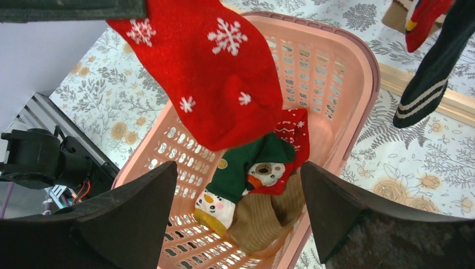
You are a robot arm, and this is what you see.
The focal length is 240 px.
For it to be horizontally centred in the picture, the basket located at (x=325, y=60) would have to travel to the left.
With respect to the fingertips, the red bear sock located at (x=290, y=131) shows up on the right side of the frame.
In image terms, the vertical direction the red bear sock located at (x=290, y=131) must move to reach the basket located at (x=325, y=60) is up.
